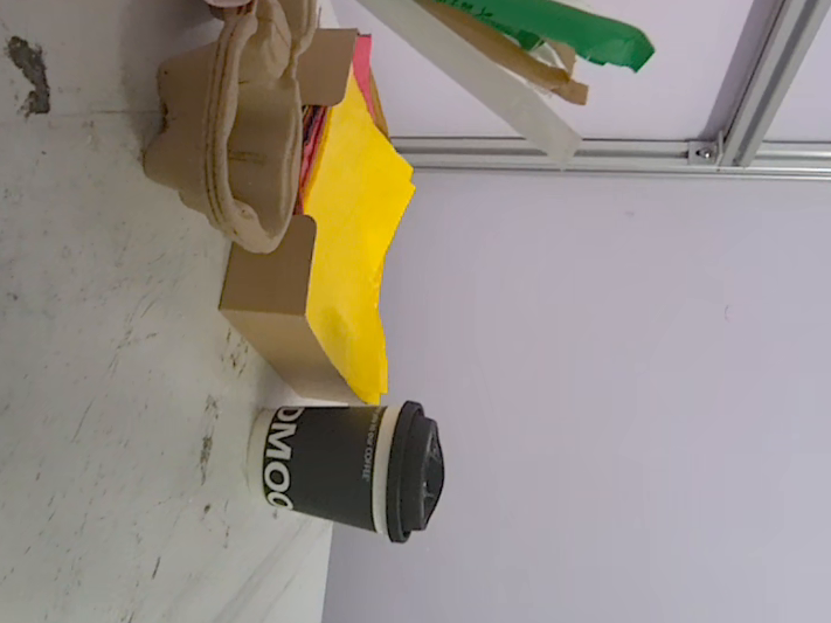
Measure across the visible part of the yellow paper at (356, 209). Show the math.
Physical size ~ 19.5 cm
Opposite edges: (336, 366), (369, 114)
Size in the image = sqrt((369 - 336)**2 + (366 - 114)**2) = 254 px
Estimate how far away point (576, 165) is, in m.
0.909
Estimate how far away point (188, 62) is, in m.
0.394
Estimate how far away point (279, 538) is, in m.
0.623
